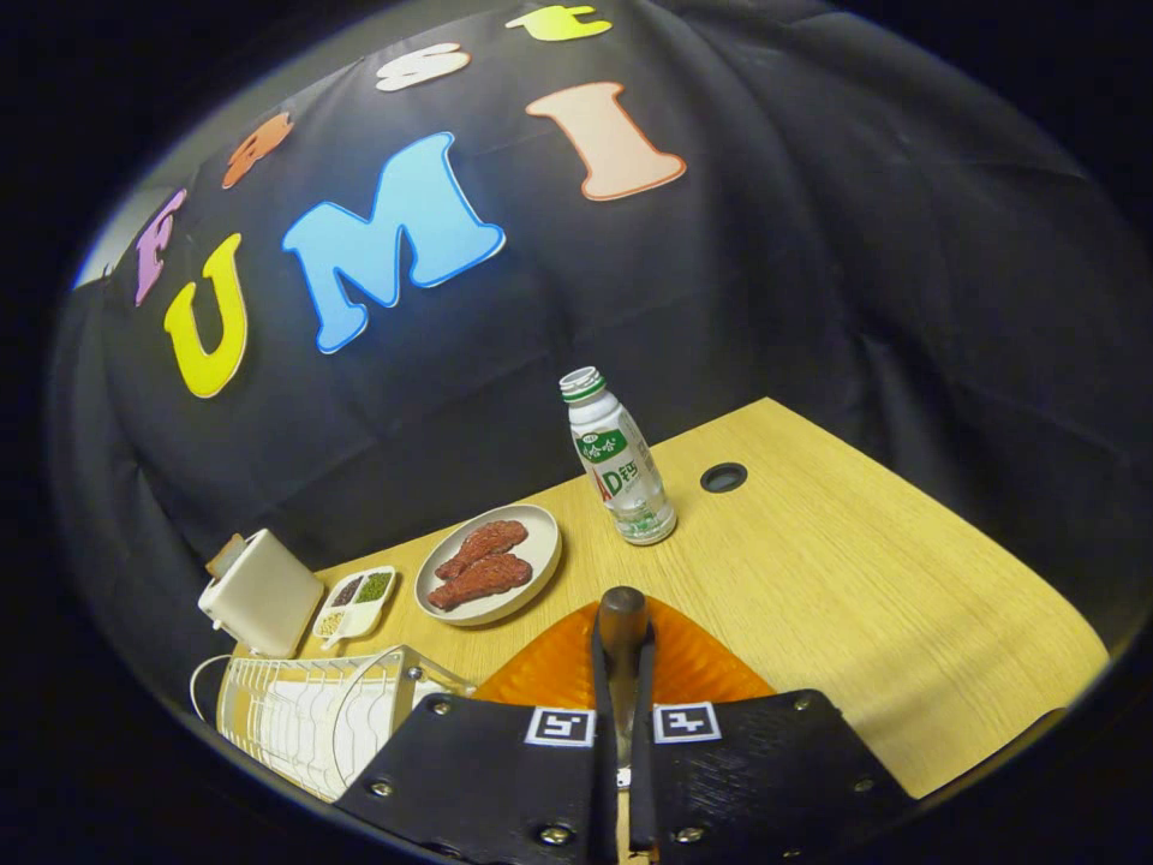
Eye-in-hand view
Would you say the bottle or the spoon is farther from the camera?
bottle
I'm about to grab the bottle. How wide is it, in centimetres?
5.9
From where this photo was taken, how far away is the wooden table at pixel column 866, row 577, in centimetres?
23.7
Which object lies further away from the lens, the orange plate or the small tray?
small tray
